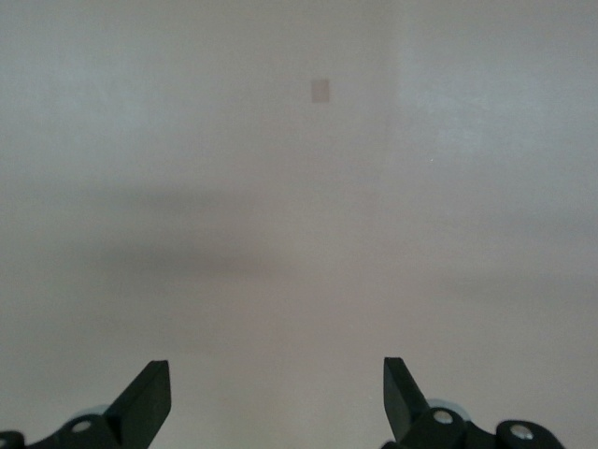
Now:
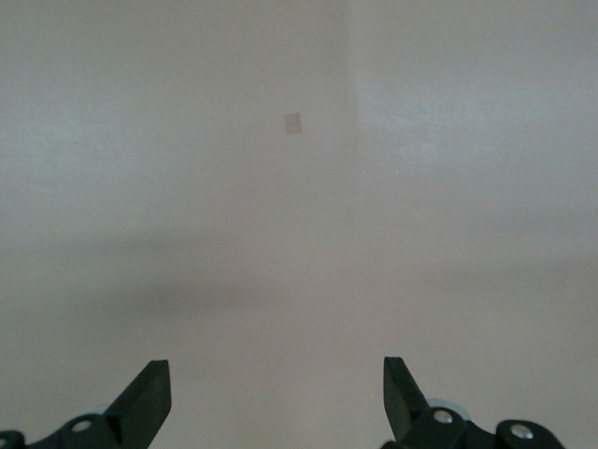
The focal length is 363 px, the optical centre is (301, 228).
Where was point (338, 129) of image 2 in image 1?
[371, 103]
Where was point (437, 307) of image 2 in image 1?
[455, 314]
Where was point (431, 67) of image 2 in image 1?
[489, 40]
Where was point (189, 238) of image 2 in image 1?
[192, 207]
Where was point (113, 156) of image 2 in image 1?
[117, 107]
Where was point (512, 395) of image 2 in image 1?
[522, 417]
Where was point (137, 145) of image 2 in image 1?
[145, 97]
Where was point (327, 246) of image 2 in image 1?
[342, 233]
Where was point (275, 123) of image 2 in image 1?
[300, 87]
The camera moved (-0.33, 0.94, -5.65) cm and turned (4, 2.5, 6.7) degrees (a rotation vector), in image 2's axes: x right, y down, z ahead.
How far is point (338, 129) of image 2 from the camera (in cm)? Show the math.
Same point in image 1: (371, 103)
Lens distortion: small
Corrected for the turn = (371, 103) rotated by (-4, -2.5, -6.7) degrees = (340, 125)
Disparity in y = 125 − 129 = -4 px, too small to triangulate
Depth by eye ≈ 54.7 cm
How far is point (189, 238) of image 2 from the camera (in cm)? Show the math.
Same point in image 1: (192, 207)
Lens distortion: small
Corrected for the turn = (192, 207) rotated by (-4, -2.5, -6.7) degrees = (174, 246)
Disparity in x = 174 − 189 = -15 px
Pixels from centre = 174 − 301 = -127 px
Depth = (focal length × move right − pixels from centre × move ahead) ÷ disparity = (363 × (-0.33) − (-127) × (-5.65)) ÷ (-15) = (-119.79 − 717.55) ÷ (-15) = -837.34 ÷ (-15) = 55.8 cm
